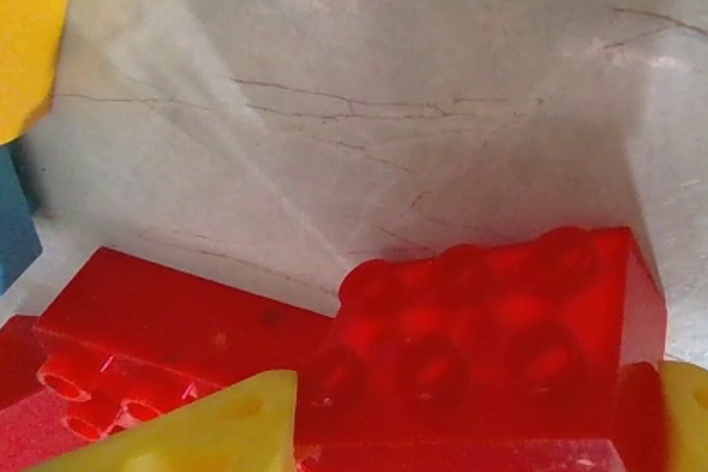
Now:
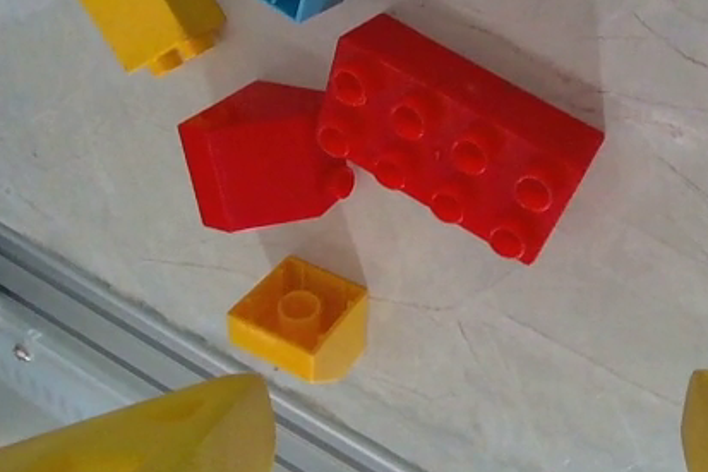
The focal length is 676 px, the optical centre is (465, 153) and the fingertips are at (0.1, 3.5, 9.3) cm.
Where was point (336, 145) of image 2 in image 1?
[87, 433]
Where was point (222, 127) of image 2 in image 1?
out of view
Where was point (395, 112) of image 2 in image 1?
[126, 407]
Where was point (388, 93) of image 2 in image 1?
[109, 383]
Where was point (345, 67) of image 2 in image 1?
[47, 368]
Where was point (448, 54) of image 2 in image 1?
[192, 282]
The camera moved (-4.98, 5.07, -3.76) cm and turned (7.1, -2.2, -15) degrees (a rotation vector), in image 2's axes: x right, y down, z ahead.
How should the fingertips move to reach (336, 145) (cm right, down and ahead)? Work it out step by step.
Same point in image 1: (87, 433)
Lens distortion: small
With the camera's turn undone = (87, 433) rotated by (-7.1, 2.2, 15) degrees = (30, 418)
Shift in x = 30 - 336 = -306 px
Pixels from centre = 30 - 465 = -435 px
Depth = (focal length * move right - pixels from centre * move ahead) / shift = (676 * (-4.98) - (-435) * (-3.76)) / (-306) = (-3366.48 - 1635.6) / (-306) = -5002.08 / (-306) = 16.3 cm
Right of the camera = (x - centre x) * depth / focal length = (336 - 465) * 16.3 / 676 = -3.1 cm
Down from the camera = (y - centre y) * depth / focal length = (145 - 153) * 16.3 / 676 = -0.2 cm
From the fingertips = (right, down, depth) - fingertips = (-3.1, -0.2, 16.3) - (0.1, 3.5, 9.3) = (-3.2, -3.7, 7.0) cm
Between the fingers? no
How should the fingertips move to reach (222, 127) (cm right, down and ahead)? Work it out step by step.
Same point in image 1: out of view, so can't triangulate
Depth: about 17.1 cm
Right of the camera = (x - centre x) * depth / focal length = (222 - 465) * 17.1 / 676 = -6.1 cm
Down from the camera = (y - centre y) * depth / focal length = (127 - 153) * 17.1 / 676 = -0.7 cm
From the fingertips = (right, down, depth) - fingertips = (-6.1, -0.7, 17.1) - (0.1, 3.5, 9.3) = (-6.2, -4.2, 7.8) cm
Between the fingers? no
